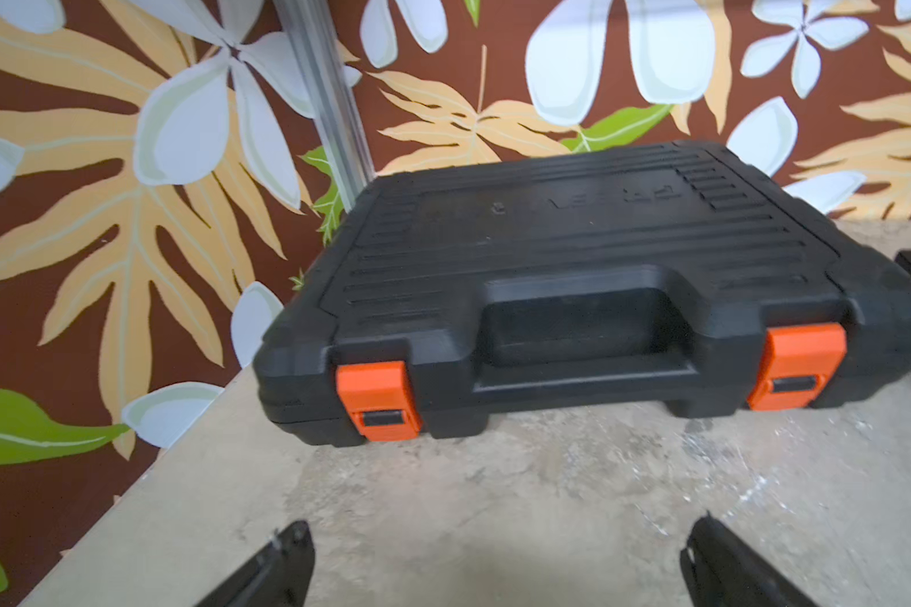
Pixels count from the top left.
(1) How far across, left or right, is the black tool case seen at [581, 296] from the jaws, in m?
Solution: right by 0.043 m
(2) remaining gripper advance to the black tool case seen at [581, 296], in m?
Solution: 0.144 m
